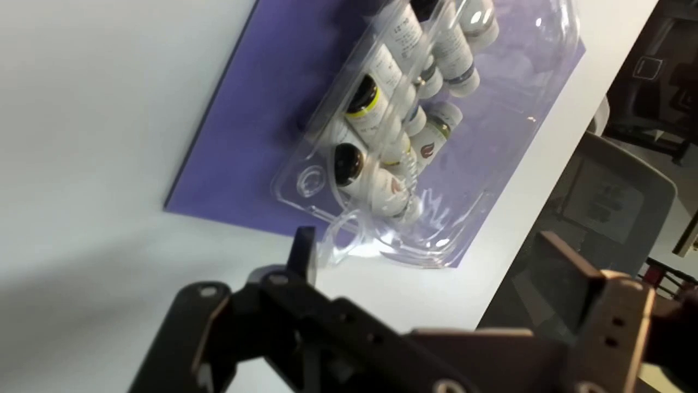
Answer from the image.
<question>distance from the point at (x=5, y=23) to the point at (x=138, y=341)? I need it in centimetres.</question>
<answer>17.1</answer>
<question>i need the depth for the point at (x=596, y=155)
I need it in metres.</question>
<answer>0.653</answer>
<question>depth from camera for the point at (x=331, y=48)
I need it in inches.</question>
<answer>8.6</answer>
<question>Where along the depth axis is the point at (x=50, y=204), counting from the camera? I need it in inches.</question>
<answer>6.7</answer>
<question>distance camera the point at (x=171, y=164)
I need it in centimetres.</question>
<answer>19.5</answer>
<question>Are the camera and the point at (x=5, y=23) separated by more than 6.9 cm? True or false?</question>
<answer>true</answer>
